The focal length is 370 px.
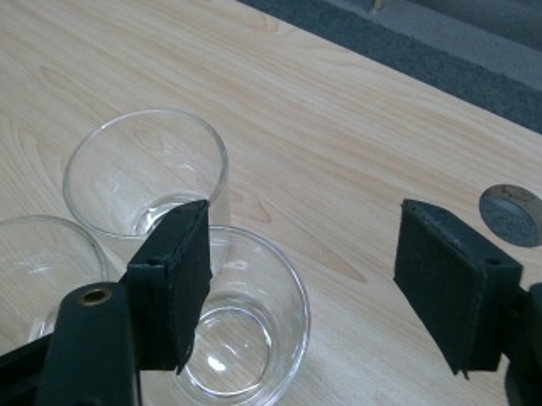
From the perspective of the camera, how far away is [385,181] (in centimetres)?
26.5

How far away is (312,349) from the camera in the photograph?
0.206m

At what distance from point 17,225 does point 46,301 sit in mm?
72

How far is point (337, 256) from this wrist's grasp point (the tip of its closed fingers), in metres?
0.130

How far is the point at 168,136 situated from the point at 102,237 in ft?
0.209

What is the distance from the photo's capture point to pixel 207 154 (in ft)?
0.598

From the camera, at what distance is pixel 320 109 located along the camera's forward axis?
30.0cm

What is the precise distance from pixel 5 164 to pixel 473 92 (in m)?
1.257

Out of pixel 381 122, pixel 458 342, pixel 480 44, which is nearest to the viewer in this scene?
pixel 458 342

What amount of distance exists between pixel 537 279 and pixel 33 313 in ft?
0.997

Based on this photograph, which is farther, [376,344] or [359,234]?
[359,234]

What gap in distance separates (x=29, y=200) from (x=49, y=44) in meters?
0.174

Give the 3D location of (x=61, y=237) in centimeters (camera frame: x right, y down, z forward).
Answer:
(-9.1, 1.5, 15.9)

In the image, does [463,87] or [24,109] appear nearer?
[24,109]

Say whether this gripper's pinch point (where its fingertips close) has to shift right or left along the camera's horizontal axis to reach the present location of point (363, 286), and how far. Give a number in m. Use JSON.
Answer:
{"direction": "right", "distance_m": 0.047}

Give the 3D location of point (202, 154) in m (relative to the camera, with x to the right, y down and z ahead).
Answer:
(-0.034, -0.024, 0.185)

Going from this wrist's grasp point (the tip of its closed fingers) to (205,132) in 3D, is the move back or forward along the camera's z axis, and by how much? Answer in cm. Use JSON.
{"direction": "forward", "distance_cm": 6.7}

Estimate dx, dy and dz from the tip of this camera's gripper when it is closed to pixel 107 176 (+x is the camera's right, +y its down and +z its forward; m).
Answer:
(-0.090, -0.019, 0.069)

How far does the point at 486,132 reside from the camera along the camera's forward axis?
289 mm

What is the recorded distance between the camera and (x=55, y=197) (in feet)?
0.842

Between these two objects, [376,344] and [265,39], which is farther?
[265,39]

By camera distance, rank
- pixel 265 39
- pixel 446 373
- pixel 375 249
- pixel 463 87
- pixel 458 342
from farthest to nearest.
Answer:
pixel 463 87 → pixel 265 39 → pixel 375 249 → pixel 446 373 → pixel 458 342

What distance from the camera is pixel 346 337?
21.0 centimetres

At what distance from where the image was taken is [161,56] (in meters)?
0.333

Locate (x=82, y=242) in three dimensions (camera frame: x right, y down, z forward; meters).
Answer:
(-0.079, 0.017, 0.154)

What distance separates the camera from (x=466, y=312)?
7.3 cm

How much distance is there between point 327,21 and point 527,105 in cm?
71.8
